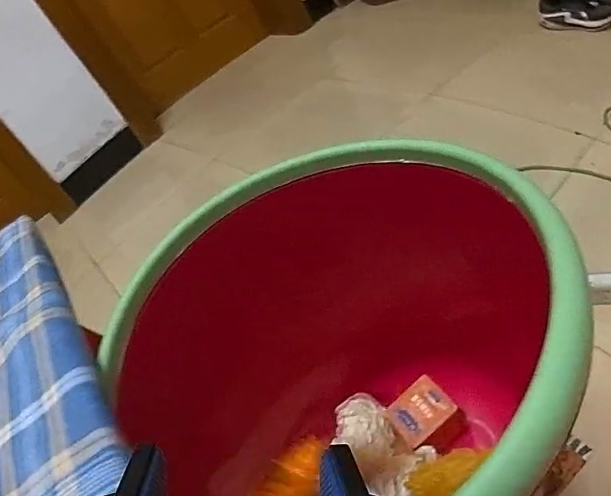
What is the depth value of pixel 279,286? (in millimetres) approx. 337 millimetres
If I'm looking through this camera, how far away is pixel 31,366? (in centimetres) approx. 24.1 centimetres
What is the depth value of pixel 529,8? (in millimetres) approx. 1552 millimetres
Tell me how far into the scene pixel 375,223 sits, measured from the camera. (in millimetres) approx. 308 millimetres
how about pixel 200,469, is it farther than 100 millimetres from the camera yes
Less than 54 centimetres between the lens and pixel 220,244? yes
